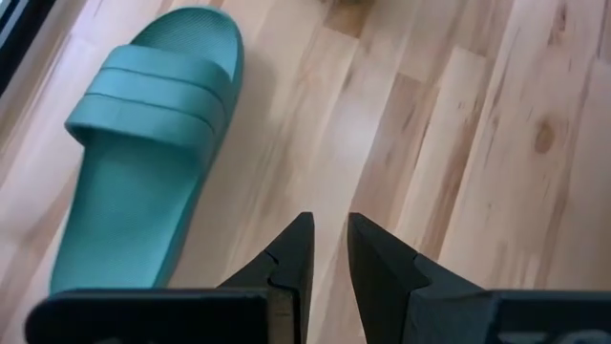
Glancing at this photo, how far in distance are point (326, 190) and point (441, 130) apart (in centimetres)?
12.3

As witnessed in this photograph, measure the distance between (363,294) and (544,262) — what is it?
281 millimetres

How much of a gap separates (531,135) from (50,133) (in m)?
0.442

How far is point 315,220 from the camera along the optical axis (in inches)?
10.69

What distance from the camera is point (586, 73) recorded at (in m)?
0.307

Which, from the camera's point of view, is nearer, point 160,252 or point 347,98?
point 160,252

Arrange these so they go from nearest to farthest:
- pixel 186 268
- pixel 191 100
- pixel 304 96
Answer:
pixel 191 100
pixel 186 268
pixel 304 96

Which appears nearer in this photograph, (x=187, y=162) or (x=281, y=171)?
(x=187, y=162)

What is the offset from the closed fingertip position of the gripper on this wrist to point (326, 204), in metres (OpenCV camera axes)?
(0.006, 0.008, 0.164)

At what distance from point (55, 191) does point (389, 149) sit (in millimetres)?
294

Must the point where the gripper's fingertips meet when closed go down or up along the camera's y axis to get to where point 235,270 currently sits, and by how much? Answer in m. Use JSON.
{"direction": "down", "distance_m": 0.062}

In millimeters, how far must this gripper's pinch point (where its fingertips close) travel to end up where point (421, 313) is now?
58

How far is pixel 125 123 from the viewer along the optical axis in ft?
0.685

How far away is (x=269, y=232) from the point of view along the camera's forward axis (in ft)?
0.878

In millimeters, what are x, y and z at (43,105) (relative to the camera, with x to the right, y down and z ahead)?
(-234, -61, 271)

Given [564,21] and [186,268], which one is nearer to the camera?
[186,268]

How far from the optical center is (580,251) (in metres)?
0.281

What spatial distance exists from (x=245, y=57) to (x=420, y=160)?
0.188 m

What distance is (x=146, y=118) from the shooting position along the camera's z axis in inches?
8.28

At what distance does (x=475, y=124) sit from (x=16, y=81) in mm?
421

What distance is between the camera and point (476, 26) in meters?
0.308

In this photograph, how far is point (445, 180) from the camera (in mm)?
283

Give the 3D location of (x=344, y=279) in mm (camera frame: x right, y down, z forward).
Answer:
(31, 90, 266)

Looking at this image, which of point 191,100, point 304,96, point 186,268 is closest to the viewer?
point 191,100

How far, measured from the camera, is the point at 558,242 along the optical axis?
11.07 inches

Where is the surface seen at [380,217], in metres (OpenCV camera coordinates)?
(0.065, 0.038, 0.275)

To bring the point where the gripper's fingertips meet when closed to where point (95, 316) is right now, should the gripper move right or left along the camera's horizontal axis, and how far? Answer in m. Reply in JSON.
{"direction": "left", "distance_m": 0.034}
